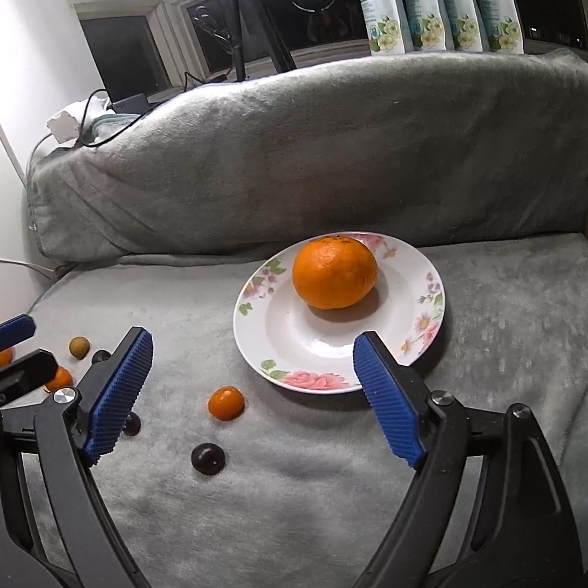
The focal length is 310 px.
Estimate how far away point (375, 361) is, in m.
0.094
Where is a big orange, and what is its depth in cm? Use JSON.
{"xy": [334, 274], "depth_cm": 23.3}
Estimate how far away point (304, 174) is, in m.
0.285
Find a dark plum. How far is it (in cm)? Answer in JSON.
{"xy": [207, 458], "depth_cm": 17.9}
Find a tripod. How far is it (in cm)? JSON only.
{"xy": [260, 15], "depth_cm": 30.0}
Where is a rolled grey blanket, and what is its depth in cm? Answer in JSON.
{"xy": [324, 146], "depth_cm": 26.5}
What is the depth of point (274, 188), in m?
0.302
